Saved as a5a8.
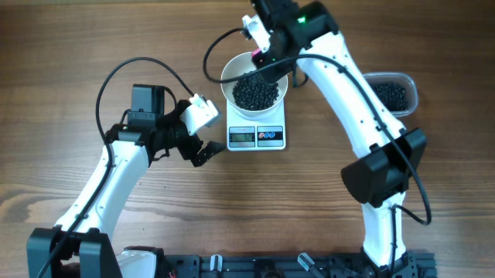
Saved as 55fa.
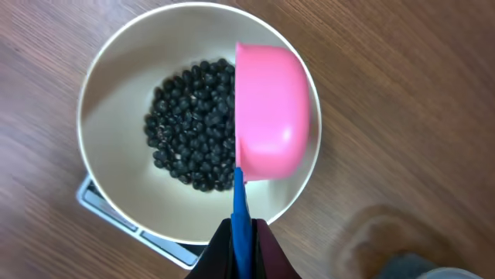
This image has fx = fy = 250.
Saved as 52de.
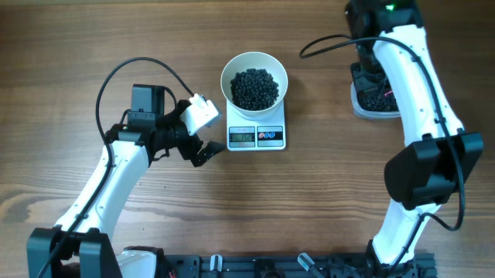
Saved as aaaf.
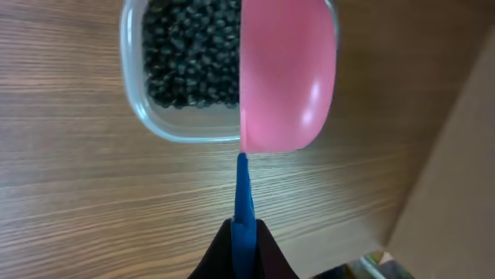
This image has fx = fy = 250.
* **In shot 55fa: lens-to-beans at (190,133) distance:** 0.224m
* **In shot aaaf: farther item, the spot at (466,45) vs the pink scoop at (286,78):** the spot at (466,45)
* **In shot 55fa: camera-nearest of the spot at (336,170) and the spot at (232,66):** the spot at (232,66)
